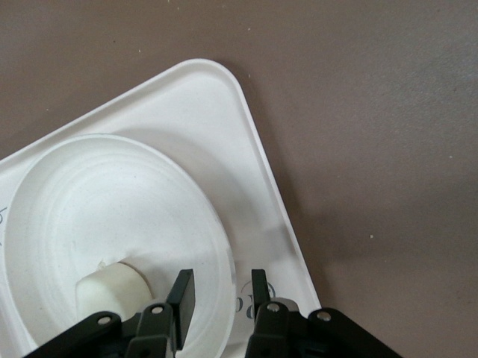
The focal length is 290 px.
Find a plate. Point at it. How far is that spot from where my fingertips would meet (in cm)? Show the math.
Where the fingertips would meet: pixel (221, 285), depth ≈ 16.4 cm
Plate: pixel (103, 199), depth ≈ 22.7 cm
Ahead = object depth − fingertip depth = 22.7 − 16.4 = 6.3 cm
Right of the fingertips ≈ -9.8 cm
Down from the fingertips ≈ -4.4 cm
Straight-line distance = √(ahead² + right² + down²) = √(6.3² + (-9.8)² + (-4.4)²) = 12.5 cm
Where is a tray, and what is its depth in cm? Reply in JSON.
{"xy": [188, 112], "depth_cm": 20.3}
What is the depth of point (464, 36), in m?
0.159
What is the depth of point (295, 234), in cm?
19.6
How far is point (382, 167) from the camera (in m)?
0.177
